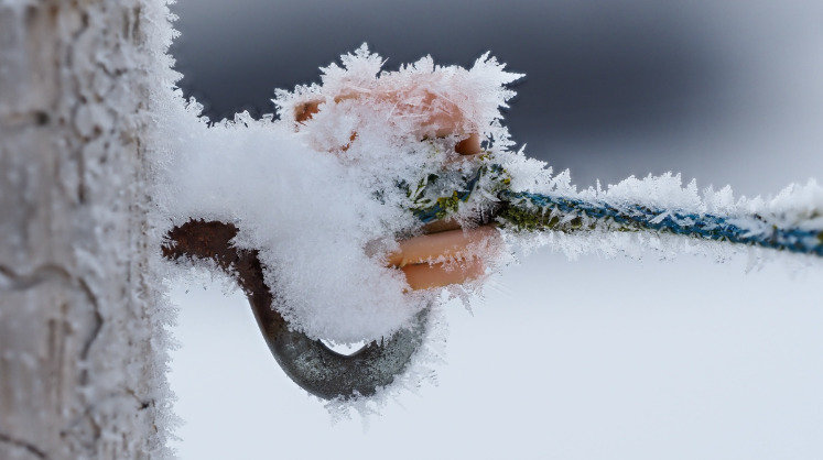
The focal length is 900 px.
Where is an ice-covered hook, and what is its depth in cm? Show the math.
Location: (278, 332)
Endpoints: (170, 231), (383, 385)
Size in pixels = √((383 - 170)² + (385 - 231)²) = 263 px
True size ≈ 5.1 cm
Distance = focal length × true size / size in pixels = 900 × 5.1 / 263 = 17.5 cm
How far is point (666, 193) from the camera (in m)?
0.153
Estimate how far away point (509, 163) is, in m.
0.167
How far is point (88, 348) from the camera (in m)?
0.120
